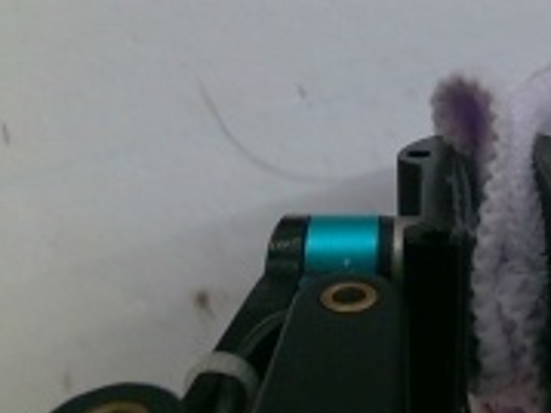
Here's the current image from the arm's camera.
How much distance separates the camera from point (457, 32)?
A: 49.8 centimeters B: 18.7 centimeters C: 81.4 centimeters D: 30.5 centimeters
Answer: B
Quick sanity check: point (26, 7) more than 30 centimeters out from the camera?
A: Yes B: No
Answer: B
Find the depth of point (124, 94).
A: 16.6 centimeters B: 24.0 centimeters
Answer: A
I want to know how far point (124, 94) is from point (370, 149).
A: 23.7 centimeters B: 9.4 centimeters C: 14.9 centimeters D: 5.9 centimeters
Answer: D
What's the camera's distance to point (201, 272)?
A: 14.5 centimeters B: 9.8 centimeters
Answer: A
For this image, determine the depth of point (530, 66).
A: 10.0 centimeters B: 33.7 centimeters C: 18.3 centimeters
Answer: C
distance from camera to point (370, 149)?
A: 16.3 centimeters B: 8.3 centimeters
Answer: A
